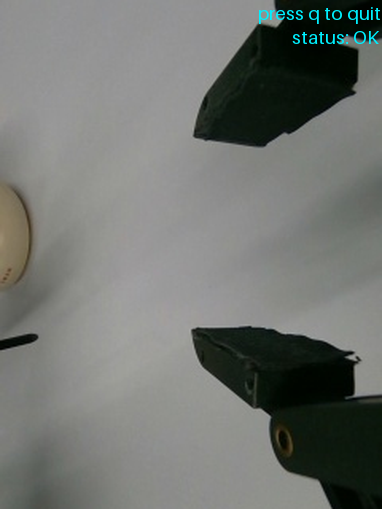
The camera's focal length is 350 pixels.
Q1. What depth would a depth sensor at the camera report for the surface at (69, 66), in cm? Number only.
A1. 26.6

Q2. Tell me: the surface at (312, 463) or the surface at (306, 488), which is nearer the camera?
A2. surface at (312, 463)

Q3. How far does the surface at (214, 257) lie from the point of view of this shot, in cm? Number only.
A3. 19.8

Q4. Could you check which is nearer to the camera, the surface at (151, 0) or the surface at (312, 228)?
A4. surface at (312, 228)

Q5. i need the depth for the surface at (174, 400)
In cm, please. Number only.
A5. 21.5

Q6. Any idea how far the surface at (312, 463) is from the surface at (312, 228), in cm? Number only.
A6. 12.4

